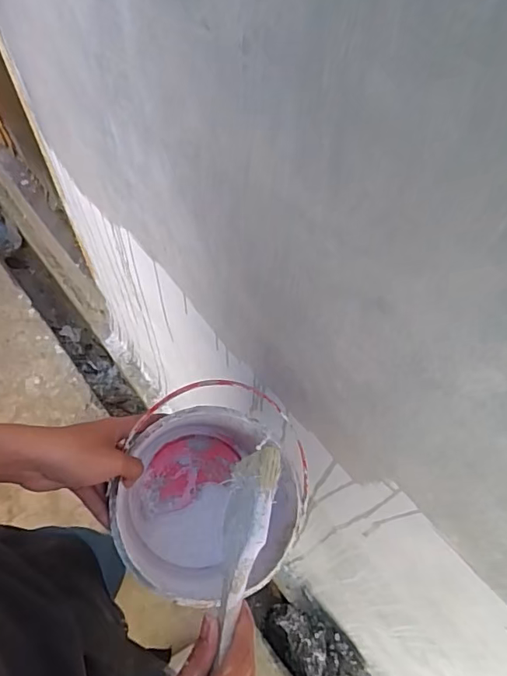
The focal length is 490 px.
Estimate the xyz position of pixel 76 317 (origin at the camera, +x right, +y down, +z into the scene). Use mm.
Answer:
(-641, -75, 1757)

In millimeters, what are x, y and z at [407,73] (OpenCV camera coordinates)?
(72, -123, 225)

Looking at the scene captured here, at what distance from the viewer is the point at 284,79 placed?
296 millimetres

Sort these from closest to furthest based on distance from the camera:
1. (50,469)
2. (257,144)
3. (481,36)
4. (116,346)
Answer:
(481,36), (257,144), (50,469), (116,346)

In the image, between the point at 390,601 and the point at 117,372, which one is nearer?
the point at 390,601

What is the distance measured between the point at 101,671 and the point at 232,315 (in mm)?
372

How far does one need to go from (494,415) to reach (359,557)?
0.50 metres

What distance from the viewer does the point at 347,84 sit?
0.844 feet

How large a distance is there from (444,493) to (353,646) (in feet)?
3.01

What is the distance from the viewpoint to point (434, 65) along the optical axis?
0.700ft

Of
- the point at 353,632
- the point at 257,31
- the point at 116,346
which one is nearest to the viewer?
the point at 257,31

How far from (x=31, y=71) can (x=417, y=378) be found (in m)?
0.75

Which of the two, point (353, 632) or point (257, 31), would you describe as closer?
point (257, 31)

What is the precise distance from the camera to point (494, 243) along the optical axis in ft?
0.78

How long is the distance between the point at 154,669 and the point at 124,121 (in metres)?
0.55

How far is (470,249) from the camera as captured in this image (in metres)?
0.25

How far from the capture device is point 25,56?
2.417 feet

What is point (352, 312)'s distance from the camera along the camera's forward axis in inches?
14.66

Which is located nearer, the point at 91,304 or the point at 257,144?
the point at 257,144

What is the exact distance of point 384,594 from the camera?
2.376 ft

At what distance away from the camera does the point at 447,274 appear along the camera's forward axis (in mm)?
276

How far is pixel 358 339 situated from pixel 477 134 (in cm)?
19.6

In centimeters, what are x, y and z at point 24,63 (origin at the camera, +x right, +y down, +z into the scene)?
(-35.6, -42.8, 75.5)
